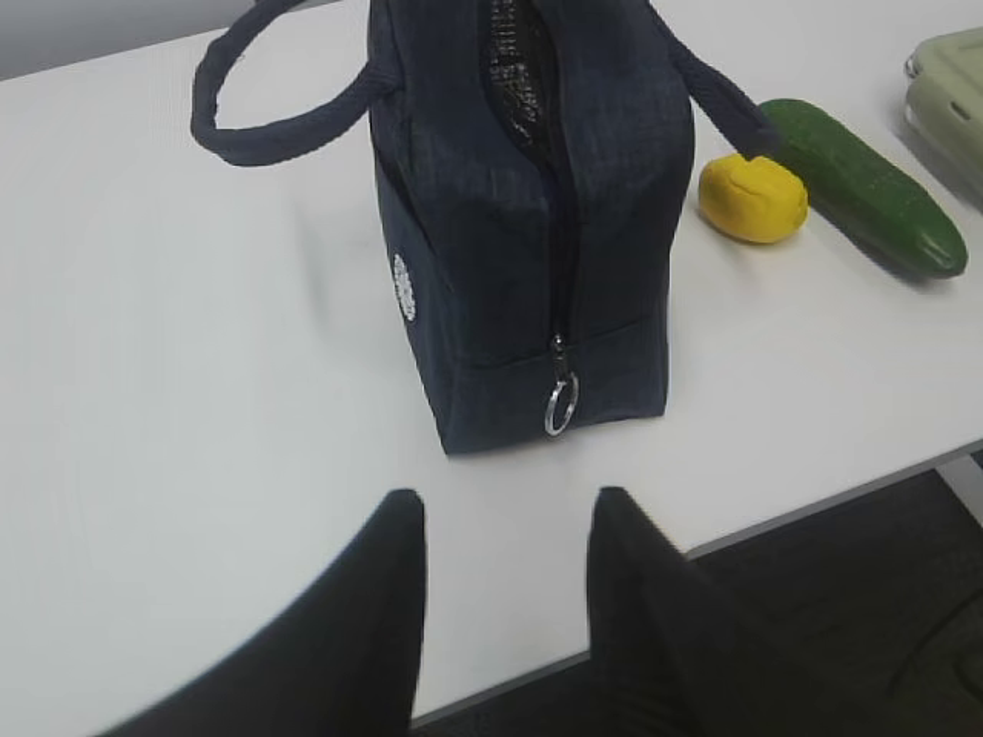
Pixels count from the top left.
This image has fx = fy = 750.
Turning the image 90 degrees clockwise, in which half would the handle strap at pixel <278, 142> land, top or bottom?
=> top
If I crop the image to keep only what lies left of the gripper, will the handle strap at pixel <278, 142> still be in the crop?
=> yes
